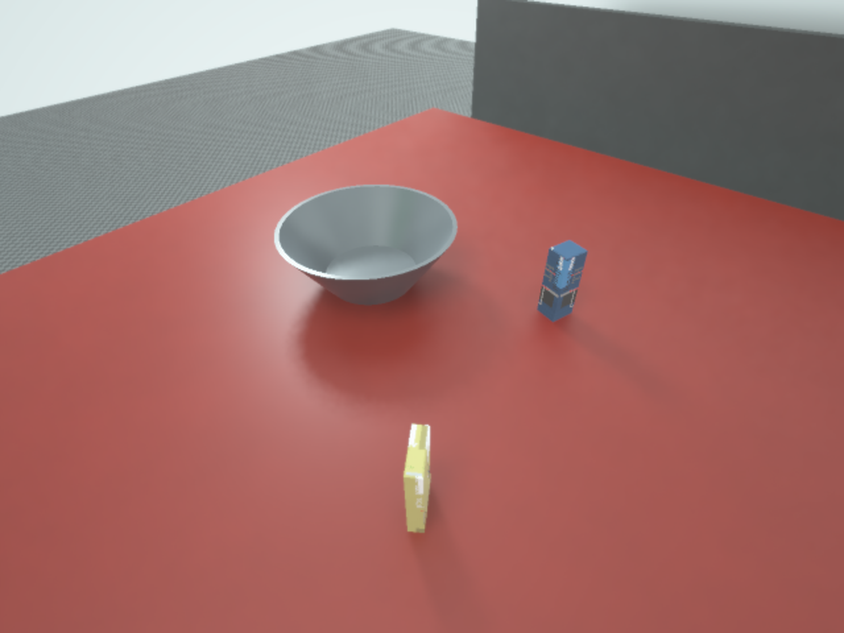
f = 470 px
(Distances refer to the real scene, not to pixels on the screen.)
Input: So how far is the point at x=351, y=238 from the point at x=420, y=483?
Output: 28 centimeters
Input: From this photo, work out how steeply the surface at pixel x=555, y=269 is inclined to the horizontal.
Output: 90°
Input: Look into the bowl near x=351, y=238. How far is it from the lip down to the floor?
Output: 5 centimeters
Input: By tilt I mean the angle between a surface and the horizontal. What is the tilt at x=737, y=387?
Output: 0°
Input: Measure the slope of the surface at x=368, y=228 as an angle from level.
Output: 55°
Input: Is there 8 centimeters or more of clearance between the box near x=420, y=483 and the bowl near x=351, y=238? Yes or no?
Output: yes
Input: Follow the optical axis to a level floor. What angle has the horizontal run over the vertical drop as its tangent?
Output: 49°
